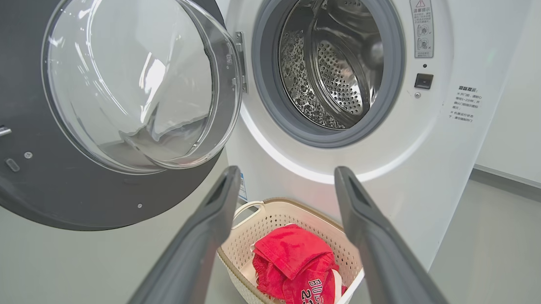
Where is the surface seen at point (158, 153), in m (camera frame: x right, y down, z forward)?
(-0.169, 0.002, 0.367)

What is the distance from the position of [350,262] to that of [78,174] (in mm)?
473

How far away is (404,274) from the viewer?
0.060 m

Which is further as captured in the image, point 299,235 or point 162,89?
point 299,235

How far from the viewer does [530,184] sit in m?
0.742

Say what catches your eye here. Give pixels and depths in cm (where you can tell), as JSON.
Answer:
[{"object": "cream basket", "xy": [239, 259]}, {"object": "washing machine", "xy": [435, 171], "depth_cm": 35.6}, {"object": "red clothes", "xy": [293, 269], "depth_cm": 43.2}]

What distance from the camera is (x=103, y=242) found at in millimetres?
690

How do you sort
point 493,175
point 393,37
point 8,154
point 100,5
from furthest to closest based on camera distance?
point 493,175 → point 393,37 → point 100,5 → point 8,154

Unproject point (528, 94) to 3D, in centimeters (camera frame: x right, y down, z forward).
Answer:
(75.7, -17.0, 66.4)

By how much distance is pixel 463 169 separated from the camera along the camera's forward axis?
1.085 feet

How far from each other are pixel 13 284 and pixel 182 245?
863 millimetres

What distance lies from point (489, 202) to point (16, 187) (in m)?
1.104

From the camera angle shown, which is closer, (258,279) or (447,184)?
(447,184)

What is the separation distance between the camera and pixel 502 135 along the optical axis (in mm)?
740

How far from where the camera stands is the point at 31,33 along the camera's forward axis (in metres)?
0.238

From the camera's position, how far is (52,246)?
26.93 inches

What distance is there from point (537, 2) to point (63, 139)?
20.96 inches

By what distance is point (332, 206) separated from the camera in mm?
509
